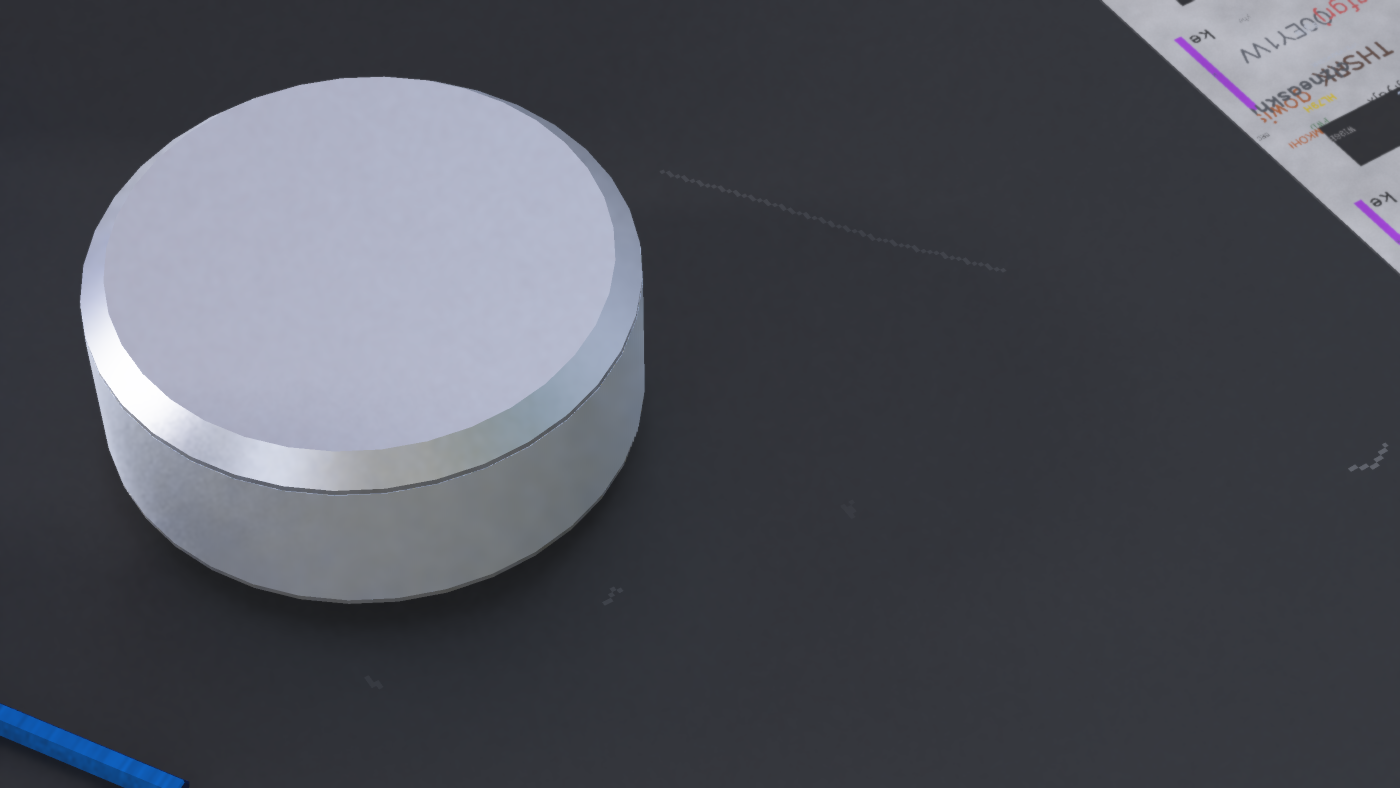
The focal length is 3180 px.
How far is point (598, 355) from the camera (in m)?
0.469
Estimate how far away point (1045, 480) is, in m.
0.496
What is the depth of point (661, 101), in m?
0.551
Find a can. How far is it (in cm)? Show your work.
Position in the image: (367, 338)
Endpoints: (88, 352), (643, 327)
Span in the image = sqrt((643 - 88)^2 + (352 - 327)^2) = 556 px
Actual span: about 8.2 cm
Depth = focal length * actual span / span in the image = 3180 * 8.2 / 556 = 46.9 cm
